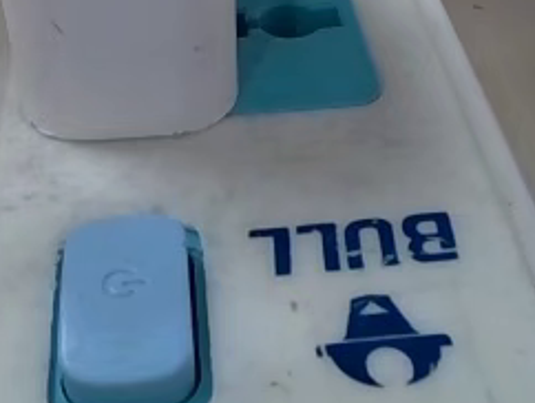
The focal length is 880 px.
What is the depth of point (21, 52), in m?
0.081
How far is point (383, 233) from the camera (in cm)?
7.5
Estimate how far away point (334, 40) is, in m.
0.093
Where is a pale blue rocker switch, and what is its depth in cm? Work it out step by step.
Pixel: (122, 311)
Edge pixels: (58, 318), (193, 312)
Apparent size = sqrt((193 - 58)^2 + (318 - 312)^2) = 135 px
Physical size ≈ 1.0 cm
Depth = focal length * physical size / apparent size = 880 * 1.0 / 135 = 6.5 cm
